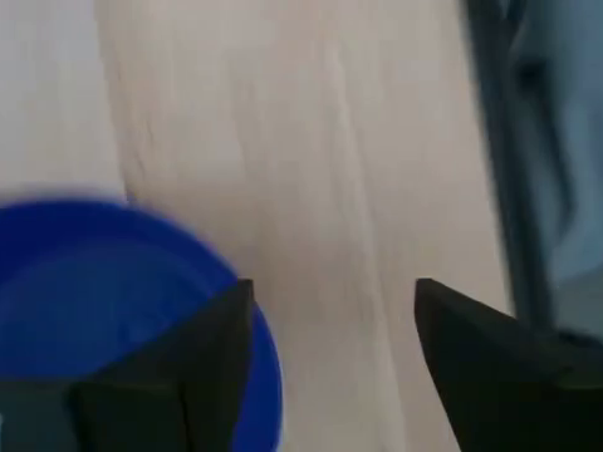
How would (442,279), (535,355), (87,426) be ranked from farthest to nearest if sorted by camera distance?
1. (442,279)
2. (535,355)
3. (87,426)

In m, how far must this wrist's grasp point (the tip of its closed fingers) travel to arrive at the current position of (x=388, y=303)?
0.07

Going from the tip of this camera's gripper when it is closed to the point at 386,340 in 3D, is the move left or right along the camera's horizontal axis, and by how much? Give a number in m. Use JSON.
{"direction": "right", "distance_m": 0.027}

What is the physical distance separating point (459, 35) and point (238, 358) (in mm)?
173

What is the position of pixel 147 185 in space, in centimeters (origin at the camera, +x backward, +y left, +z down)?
(-16.0, 6.1, -1.6)

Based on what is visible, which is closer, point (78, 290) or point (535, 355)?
point (535, 355)

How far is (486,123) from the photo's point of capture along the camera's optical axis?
185 millimetres

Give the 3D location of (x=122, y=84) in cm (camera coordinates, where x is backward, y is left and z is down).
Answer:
(-15.9, 7.0, -5.5)

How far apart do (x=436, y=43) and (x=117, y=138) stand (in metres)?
0.14

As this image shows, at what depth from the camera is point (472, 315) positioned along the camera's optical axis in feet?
0.27

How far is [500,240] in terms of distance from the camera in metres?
0.19

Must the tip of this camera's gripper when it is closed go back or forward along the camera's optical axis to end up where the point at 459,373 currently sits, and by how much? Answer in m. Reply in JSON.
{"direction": "back", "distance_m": 0.027}

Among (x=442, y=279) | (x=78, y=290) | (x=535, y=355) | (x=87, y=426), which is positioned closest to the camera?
(x=87, y=426)

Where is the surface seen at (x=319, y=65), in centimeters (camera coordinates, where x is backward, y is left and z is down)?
(-17.3, -0.8, -6.8)

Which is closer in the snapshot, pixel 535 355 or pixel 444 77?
pixel 535 355

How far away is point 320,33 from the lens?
0.568 feet

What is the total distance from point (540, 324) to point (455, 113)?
10.8 centimetres

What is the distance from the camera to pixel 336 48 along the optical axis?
174mm

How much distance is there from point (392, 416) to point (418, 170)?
0.356 feet

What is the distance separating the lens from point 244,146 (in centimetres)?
16.7

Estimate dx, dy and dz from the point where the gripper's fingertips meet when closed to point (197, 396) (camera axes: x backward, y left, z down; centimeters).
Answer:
(4.6, 2.6, 0.7)

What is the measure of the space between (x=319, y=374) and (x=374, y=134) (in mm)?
105

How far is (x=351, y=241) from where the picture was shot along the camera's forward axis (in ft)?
0.57

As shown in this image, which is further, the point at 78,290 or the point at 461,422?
the point at 78,290

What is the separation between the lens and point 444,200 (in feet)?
0.60

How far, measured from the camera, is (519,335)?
2.88 inches

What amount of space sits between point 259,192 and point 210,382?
10.7cm
